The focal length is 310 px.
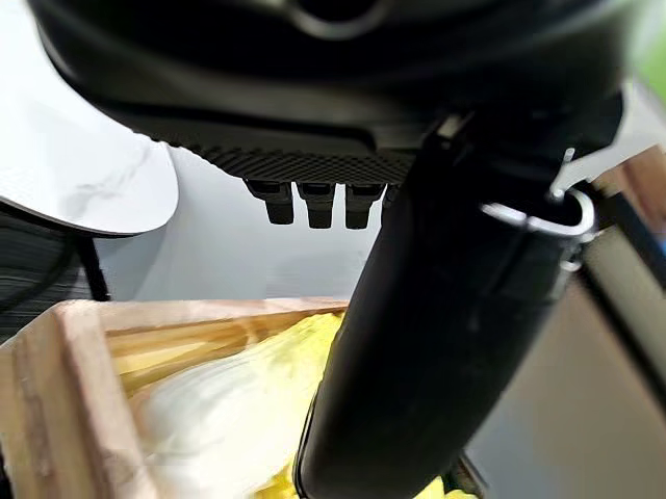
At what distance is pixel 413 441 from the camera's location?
72mm

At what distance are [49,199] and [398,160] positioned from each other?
599 millimetres

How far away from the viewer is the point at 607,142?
6.2 cm

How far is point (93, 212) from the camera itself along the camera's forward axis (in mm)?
526

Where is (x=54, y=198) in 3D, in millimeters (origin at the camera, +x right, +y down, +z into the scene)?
(-440, -99, 469)

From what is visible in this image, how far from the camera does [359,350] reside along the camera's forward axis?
6.8 centimetres

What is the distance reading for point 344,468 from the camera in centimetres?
8.3

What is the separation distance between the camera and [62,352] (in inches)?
4.79

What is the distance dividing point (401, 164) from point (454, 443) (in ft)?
0.21

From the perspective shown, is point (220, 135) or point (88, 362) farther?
point (88, 362)

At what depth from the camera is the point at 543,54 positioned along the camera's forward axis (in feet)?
0.14

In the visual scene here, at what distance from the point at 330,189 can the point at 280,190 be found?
0.02 m

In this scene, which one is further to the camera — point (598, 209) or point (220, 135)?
point (598, 209)

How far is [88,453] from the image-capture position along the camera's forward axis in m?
0.11

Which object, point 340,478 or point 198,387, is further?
point 198,387

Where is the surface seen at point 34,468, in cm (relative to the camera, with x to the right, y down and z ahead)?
(-11.8, 7.7, 11.6)

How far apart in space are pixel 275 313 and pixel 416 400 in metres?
0.21
